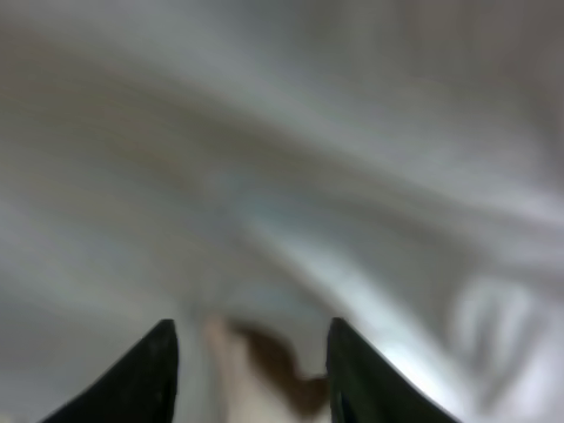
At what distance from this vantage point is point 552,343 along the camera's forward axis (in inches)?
6.74

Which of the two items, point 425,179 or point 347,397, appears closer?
point 347,397

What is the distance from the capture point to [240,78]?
0.218 meters

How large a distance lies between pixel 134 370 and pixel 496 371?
0.175 meters

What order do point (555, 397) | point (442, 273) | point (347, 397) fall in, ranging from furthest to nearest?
point (442, 273), point (555, 397), point (347, 397)

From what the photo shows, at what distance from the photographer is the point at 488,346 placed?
184 mm

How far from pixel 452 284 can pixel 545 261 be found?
0.040 metres

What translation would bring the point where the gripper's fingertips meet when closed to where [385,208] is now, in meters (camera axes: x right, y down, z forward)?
(0.063, -0.036, 0.114)

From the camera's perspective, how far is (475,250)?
19.4cm

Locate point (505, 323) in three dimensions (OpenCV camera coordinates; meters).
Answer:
(0.102, 0.051, 0.182)

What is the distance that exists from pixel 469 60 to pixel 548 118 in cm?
4.6

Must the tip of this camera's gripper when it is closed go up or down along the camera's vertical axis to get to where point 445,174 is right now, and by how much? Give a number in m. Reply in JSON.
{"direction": "up", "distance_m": 0.054}

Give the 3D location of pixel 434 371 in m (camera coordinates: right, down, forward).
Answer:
(0.075, 0.080, 0.195)

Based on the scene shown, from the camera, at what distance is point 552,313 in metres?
0.173

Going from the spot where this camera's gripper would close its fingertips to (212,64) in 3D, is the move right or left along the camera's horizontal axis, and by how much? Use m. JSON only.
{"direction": "left", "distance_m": 0.033}

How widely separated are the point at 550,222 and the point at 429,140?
0.216 feet

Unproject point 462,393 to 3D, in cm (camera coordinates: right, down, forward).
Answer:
(8.5, 8.6, 18.7)

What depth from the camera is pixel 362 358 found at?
7.4cm

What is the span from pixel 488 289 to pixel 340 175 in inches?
3.55

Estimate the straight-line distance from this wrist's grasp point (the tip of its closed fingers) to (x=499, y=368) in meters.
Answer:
0.141

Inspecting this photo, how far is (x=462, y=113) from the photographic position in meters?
0.202

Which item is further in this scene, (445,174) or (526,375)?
(445,174)

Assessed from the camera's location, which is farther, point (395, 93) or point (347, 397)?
point (395, 93)

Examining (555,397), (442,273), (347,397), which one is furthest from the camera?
(442,273)

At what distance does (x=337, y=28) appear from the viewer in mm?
213

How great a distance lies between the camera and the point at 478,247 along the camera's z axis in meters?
0.193

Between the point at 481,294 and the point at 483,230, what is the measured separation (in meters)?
0.031
